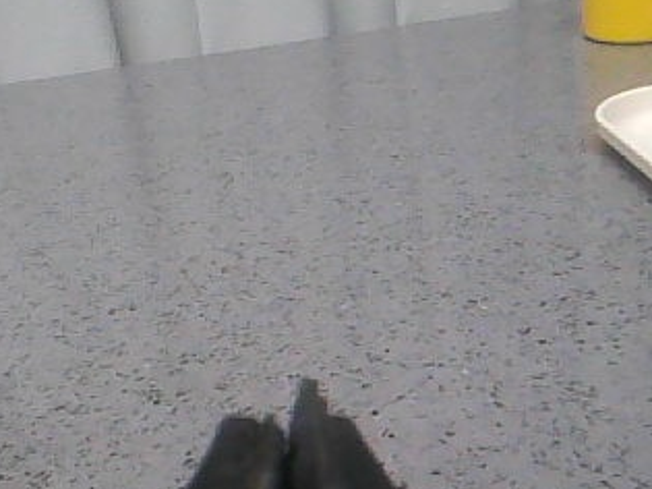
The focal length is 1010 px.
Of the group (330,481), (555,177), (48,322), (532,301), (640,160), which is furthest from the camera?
(555,177)

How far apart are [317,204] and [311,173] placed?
3.8cm

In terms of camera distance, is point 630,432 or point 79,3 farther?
point 79,3

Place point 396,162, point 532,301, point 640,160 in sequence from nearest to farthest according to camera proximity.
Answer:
point 532,301 < point 640,160 < point 396,162

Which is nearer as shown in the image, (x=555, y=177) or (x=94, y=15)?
(x=555, y=177)

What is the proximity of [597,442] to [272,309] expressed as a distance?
121 millimetres

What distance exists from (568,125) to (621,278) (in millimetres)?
157

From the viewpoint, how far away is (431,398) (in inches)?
10.76

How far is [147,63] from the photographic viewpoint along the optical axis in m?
0.700

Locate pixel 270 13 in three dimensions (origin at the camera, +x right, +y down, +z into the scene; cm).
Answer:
(-3.8, -15.5, 68.4)

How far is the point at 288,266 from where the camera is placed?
1.186ft

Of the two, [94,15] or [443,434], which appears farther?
[94,15]

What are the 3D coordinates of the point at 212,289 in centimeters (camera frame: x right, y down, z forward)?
(-4.0, 1.6, 35.3)

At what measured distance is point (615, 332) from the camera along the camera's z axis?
0.964ft

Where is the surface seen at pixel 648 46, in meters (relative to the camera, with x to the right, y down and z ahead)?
(0.178, -0.109, 0.571)

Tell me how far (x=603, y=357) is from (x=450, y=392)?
0.045 metres

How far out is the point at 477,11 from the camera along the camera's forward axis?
70.4 cm

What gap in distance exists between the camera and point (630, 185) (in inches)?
15.48

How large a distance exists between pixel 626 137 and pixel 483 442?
0.631 feet

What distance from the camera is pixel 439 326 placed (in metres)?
0.309

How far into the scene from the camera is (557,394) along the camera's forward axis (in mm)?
269

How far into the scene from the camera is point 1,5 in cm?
65.8

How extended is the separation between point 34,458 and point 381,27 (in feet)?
1.634
